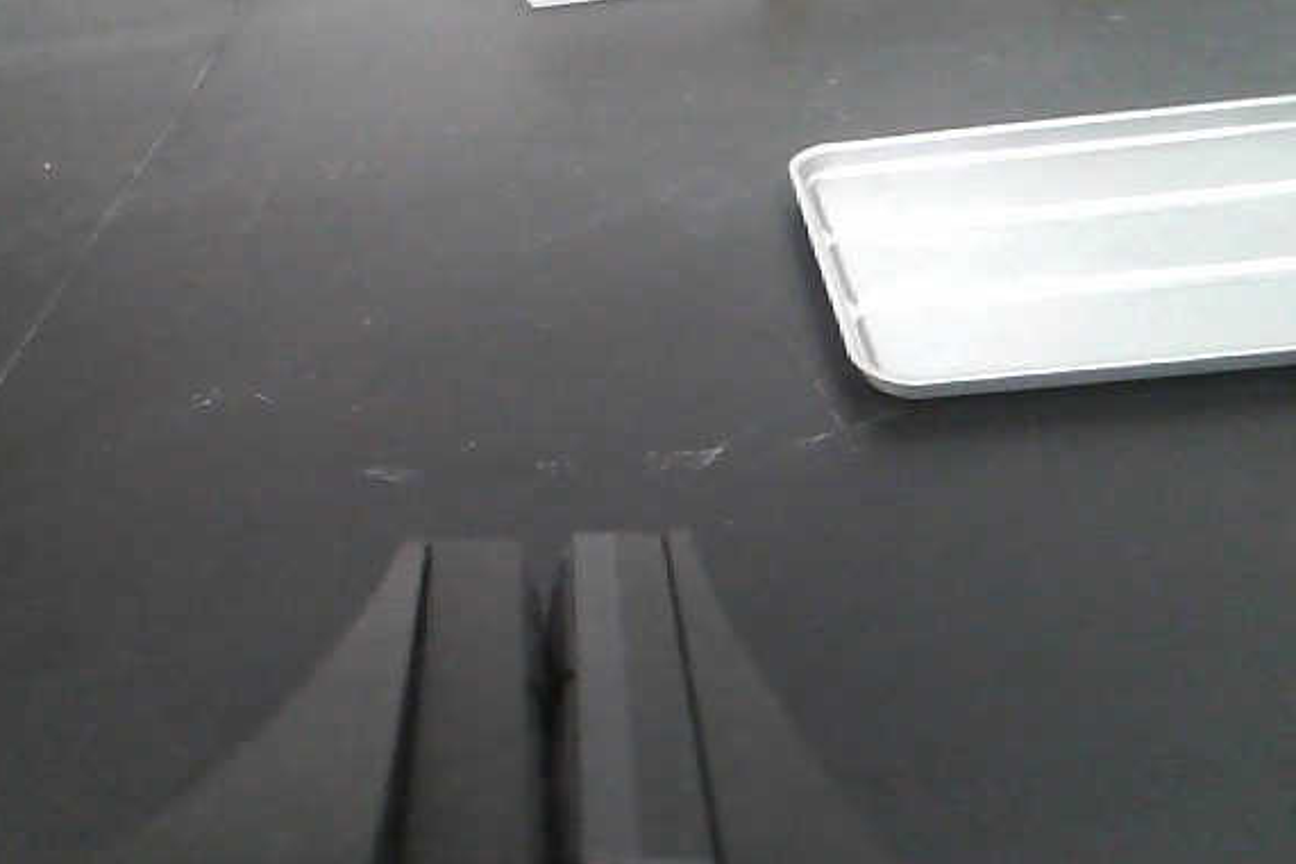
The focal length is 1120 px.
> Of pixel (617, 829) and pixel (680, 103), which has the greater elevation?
pixel (617, 829)
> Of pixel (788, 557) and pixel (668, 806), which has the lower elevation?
pixel (788, 557)
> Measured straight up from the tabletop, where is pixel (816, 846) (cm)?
15.3 cm
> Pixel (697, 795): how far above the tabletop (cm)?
15.1 cm
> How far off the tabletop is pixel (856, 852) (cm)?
15.3 cm
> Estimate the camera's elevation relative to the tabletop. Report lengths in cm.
22.4 cm
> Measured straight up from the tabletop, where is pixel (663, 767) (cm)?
15.1 cm
